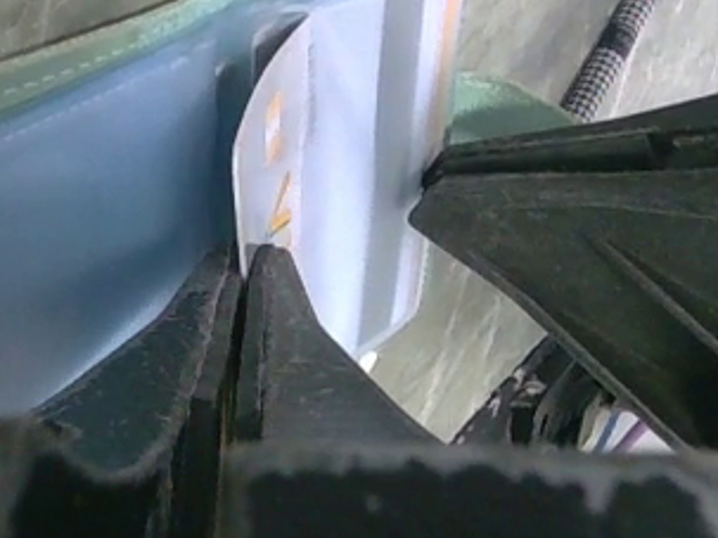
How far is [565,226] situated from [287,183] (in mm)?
59

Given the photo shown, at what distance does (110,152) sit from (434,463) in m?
0.106

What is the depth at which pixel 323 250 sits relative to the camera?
0.192 metres

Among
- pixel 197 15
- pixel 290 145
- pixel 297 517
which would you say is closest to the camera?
pixel 297 517

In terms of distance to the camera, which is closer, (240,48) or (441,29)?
(240,48)

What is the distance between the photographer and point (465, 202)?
197mm

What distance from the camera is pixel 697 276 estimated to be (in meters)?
0.189

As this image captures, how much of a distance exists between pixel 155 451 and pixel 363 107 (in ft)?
0.398

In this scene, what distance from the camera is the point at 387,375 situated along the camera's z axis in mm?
265

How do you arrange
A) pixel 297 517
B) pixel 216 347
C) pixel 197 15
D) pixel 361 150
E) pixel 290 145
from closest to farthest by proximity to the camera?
pixel 297 517
pixel 216 347
pixel 197 15
pixel 290 145
pixel 361 150

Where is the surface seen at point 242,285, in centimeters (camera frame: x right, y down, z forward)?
(-1.6, 0.2, 12.4)

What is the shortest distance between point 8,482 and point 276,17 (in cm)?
13.0

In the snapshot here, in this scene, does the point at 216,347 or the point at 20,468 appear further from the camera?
the point at 216,347

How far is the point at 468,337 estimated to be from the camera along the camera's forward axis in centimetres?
30.7

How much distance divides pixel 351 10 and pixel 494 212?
53 millimetres

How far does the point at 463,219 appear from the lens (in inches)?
7.85

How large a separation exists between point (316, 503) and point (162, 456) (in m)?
0.041

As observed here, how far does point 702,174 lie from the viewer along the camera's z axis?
0.177 metres

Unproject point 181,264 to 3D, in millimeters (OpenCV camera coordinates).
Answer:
(-30, -1, 155)

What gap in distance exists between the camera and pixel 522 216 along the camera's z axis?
0.193 metres

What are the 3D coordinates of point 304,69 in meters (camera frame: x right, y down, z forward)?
(-0.010, -0.036, 0.163)

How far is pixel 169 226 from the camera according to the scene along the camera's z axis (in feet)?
0.487

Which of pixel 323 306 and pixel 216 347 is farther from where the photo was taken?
pixel 323 306
